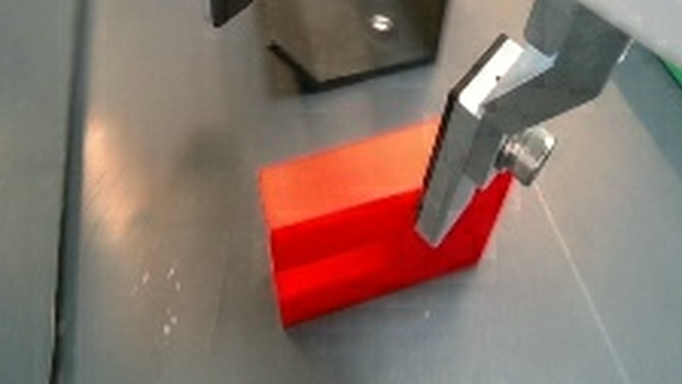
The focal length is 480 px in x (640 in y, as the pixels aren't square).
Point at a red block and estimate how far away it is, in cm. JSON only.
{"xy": [339, 224], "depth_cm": 18.1}
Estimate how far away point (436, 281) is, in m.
0.232
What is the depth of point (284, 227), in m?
0.175
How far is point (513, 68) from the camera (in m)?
0.100
